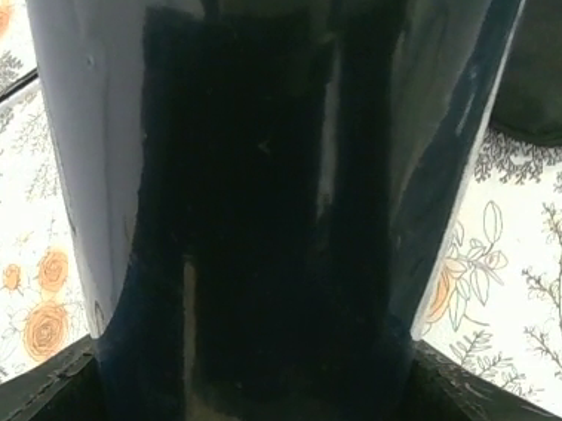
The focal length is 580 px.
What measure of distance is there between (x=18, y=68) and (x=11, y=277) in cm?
17.9

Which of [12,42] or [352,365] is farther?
[12,42]

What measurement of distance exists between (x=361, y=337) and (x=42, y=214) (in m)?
0.360

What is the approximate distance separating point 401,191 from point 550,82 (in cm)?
21.8

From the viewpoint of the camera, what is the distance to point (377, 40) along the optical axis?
70mm

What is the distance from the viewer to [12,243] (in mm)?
408

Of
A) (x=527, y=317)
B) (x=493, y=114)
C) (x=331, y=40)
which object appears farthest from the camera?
(x=493, y=114)

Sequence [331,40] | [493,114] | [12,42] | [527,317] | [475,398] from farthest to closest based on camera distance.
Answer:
[12,42]
[493,114]
[527,317]
[475,398]
[331,40]

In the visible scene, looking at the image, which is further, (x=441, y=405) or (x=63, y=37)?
(x=441, y=405)

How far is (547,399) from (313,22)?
0.752ft

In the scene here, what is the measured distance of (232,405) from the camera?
0.314ft

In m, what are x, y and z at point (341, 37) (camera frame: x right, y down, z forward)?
(0.007, -0.020, 0.069)

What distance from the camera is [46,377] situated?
0.333 ft

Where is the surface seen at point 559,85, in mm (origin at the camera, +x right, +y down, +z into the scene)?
(123, -55, 264)

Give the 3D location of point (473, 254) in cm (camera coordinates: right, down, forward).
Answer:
(9.1, 2.1, 27.5)

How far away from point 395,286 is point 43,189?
0.372 m

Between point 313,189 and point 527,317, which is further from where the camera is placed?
point 527,317

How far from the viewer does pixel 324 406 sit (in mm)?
100

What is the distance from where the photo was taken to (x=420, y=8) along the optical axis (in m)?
0.070

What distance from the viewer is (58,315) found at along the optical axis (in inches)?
14.49

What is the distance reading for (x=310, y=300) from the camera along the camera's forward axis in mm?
87

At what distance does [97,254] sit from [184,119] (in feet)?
0.100

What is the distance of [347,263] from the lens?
0.280 feet
